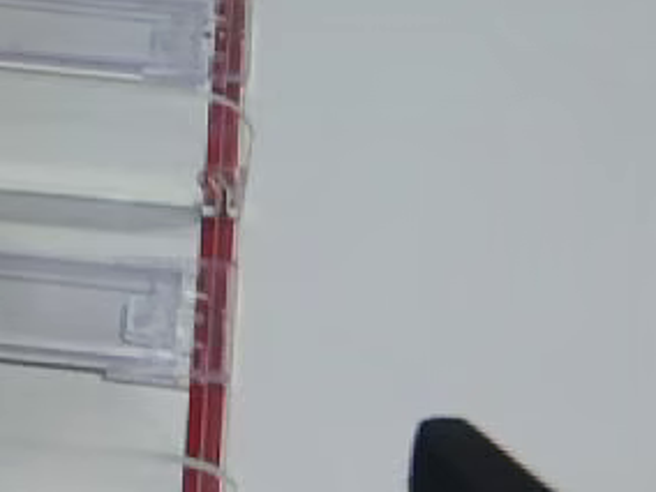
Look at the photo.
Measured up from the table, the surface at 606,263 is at 0 inches.
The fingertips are 7 inches off the table.
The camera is 12 inches above the table.
